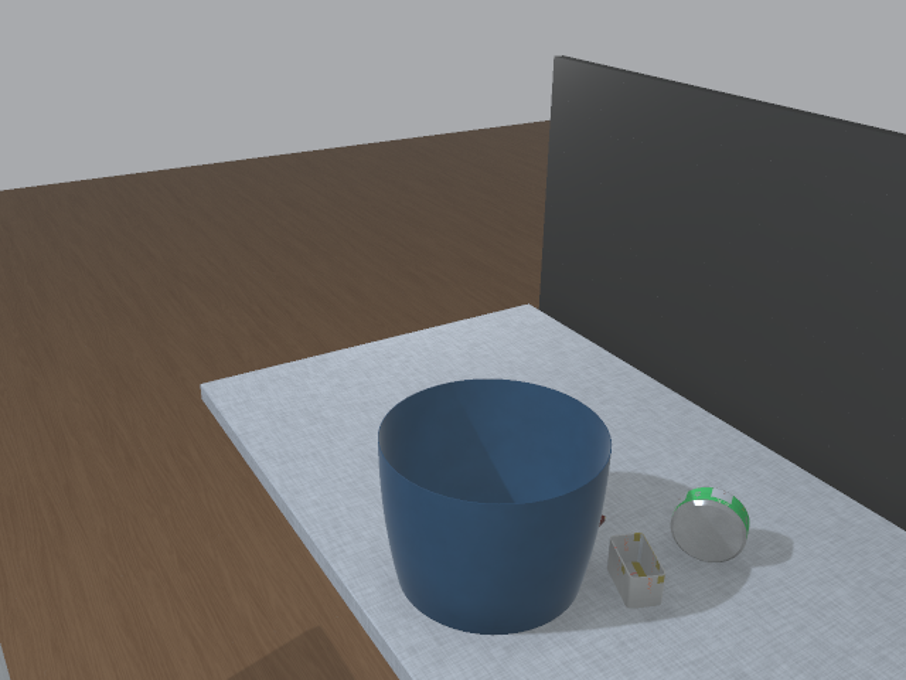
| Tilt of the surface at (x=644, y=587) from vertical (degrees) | 0 degrees |
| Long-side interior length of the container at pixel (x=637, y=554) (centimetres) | 7.0 cm |
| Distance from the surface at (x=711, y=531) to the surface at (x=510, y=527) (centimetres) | 29.3 cm |
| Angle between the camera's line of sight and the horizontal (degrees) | 26 degrees |
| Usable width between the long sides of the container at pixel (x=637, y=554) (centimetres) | 3.8 cm |
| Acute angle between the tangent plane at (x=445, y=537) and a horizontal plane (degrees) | 87 degrees |
